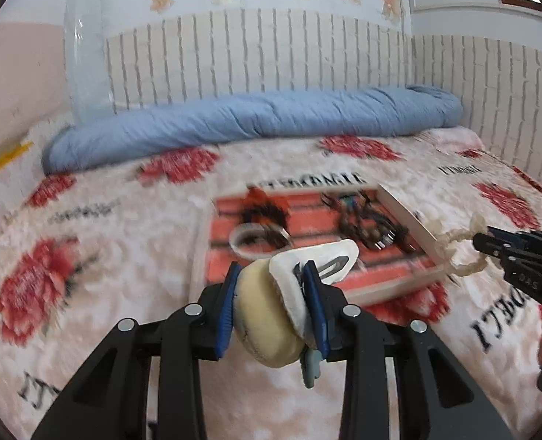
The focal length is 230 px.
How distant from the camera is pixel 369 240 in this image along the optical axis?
0.30 meters

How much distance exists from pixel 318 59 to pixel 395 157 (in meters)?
0.76

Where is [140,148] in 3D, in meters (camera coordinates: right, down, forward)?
(-0.447, -0.241, 0.660)

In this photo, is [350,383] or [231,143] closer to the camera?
[350,383]

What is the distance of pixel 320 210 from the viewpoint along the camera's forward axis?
15.47 inches

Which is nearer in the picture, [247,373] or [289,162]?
[247,373]

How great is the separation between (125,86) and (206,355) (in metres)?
1.29

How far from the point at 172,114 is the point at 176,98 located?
37.6 centimetres

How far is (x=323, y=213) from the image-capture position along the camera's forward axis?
38.6cm

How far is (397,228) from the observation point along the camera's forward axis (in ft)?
1.01

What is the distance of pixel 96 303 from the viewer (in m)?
0.22

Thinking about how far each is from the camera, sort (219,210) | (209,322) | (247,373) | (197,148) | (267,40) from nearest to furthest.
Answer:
1. (209,322)
2. (247,373)
3. (219,210)
4. (197,148)
5. (267,40)

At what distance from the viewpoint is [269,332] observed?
0.291 feet

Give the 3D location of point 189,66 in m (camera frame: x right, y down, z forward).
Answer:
(-0.404, -0.754, 0.883)

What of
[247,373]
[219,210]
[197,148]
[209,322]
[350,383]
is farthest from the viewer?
[197,148]

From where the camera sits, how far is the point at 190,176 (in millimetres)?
534

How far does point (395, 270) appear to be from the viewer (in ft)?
0.89

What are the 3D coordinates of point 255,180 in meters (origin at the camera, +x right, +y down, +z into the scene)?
(-0.034, -0.087, 0.497)

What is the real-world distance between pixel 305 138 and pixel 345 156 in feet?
0.67

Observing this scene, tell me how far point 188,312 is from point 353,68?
139.8 centimetres

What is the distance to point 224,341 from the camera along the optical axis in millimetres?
71

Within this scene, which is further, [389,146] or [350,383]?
[389,146]

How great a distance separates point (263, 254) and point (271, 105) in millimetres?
648
